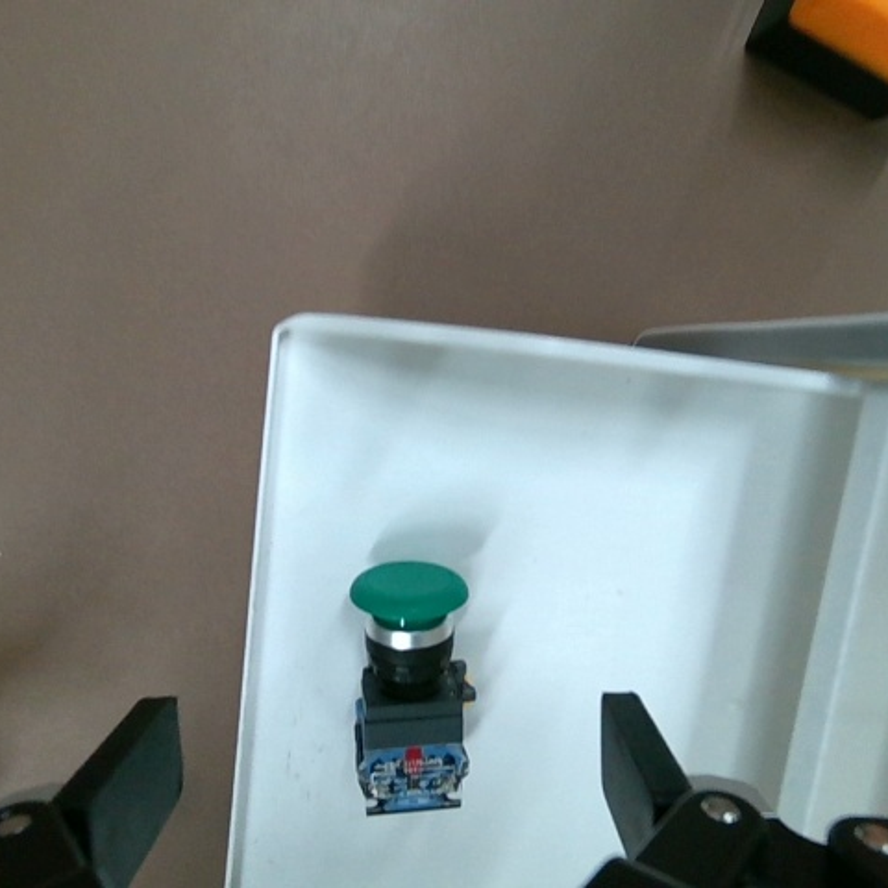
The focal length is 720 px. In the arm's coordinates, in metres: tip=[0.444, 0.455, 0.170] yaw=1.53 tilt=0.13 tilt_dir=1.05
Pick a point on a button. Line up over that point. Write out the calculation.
Button: pixel (409, 689)
Spot straight below the gripper: (377, 598)
Offset right in the picture ≈ 0.009 m
Offset up in the picture ≈ -0.031 m
Picture right, in the arm's axes = (cos(yaw), sin(yaw)) = (cos(1.53), sin(1.53)) = (0.041, 0.999)
Picture up, in the arm's axes = (-sin(yaw), cos(yaw)) = (-0.999, 0.041)
Move = offset right × picture right + offset up × picture up = 0.009 × (0.041, 0.999) + (-0.031) × (-0.999, 0.041) = (0.031, 0.008) m
New position = tip + move = (0.444, 0.455) + (0.031, 0.008) = (0.475, 0.463) m
Distance to move = √(0.031² + 0.008²) = 0.032 m
Lined up to begin with (within 0.02 m)? 0.032 ≥ 0.02, so no
